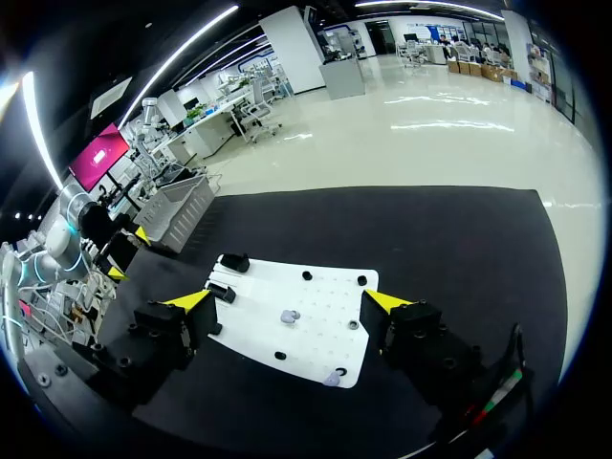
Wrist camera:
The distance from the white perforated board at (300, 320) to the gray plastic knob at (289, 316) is 29 mm.
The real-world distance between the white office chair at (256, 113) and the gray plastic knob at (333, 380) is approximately 3316 mm.
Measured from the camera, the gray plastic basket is 445 mm away.
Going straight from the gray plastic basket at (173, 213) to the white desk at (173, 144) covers 4293 mm.
